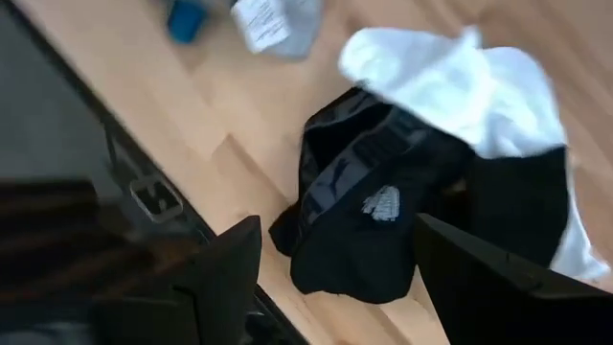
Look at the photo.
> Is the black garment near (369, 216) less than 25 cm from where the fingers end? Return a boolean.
True
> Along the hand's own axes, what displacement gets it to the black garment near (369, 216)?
3.8 cm to the right, 7.2 cm down and 14.1 cm forward
